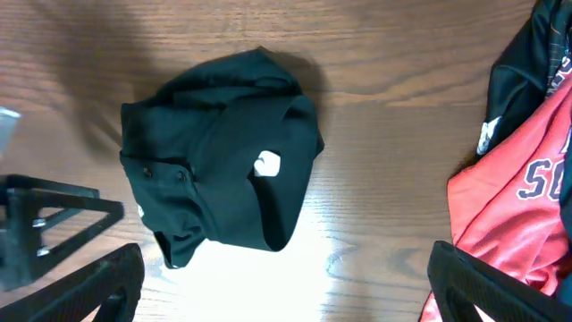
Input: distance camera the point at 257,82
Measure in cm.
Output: about 32.3 cm
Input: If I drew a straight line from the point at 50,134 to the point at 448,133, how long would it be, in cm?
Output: about 51.2 cm
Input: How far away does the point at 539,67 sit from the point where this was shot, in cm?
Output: about 31.2 cm
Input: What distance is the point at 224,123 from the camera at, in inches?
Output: about 11.6 in
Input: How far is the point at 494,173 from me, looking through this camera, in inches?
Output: about 13.0 in
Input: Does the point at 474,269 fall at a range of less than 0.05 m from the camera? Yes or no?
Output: no
